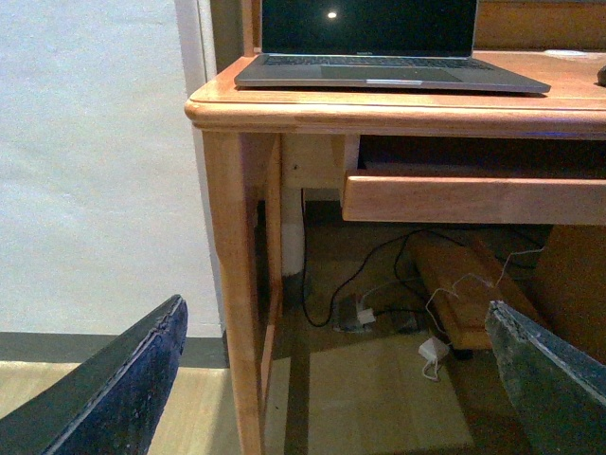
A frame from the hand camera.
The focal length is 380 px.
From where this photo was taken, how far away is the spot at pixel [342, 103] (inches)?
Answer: 12.9
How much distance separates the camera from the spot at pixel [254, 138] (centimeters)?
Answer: 39.9
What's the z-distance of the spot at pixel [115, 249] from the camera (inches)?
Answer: 30.1
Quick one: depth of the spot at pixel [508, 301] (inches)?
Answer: 42.0
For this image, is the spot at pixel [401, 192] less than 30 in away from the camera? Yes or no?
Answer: yes
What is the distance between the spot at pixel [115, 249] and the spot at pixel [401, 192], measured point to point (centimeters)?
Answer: 63.2
